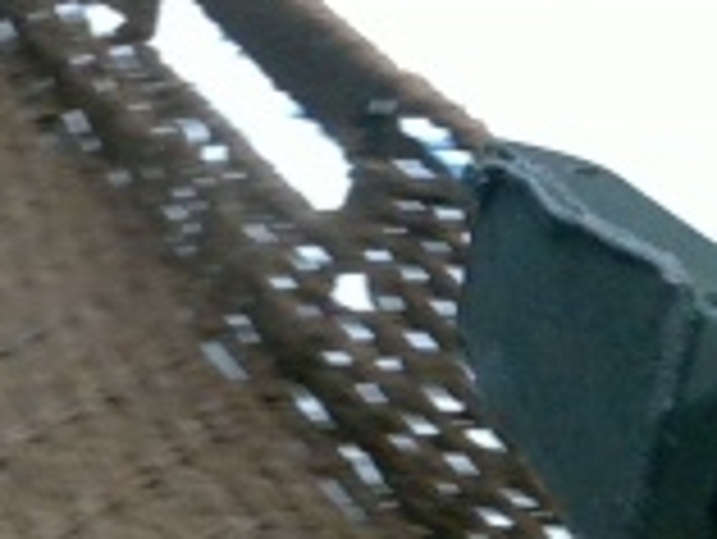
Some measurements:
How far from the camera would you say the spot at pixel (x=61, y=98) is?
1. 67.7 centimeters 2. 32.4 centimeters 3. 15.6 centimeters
2.
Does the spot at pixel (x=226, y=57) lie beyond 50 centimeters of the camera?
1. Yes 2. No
2.
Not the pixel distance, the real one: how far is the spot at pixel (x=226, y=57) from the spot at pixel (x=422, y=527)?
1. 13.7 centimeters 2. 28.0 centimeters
1.
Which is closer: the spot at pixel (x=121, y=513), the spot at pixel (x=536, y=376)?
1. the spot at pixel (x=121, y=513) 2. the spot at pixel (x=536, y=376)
2.
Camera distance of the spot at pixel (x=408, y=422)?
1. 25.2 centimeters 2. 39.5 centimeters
1.
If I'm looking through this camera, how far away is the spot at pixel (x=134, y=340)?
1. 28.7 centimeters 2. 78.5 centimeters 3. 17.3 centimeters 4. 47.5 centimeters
1.
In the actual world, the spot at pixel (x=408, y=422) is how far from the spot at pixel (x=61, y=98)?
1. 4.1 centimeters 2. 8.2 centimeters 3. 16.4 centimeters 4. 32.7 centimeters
3.
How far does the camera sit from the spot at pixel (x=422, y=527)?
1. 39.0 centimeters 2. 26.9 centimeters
2.
